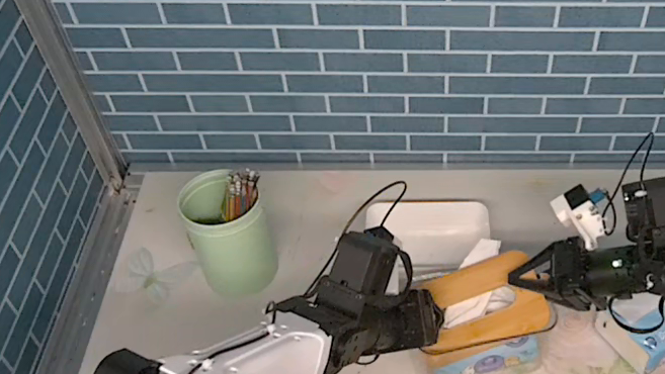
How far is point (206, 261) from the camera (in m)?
1.020
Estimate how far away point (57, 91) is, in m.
1.106
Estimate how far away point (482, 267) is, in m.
0.968
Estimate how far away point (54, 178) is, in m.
1.098
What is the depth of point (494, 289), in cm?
94.8
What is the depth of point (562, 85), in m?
1.142
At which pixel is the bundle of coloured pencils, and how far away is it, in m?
(241, 187), 0.958 m
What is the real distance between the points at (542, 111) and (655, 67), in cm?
18.2
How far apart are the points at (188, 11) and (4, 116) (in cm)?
27.6
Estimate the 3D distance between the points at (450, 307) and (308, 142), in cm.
45.0
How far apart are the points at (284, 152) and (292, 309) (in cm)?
60.1
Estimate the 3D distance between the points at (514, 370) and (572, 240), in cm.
22.0
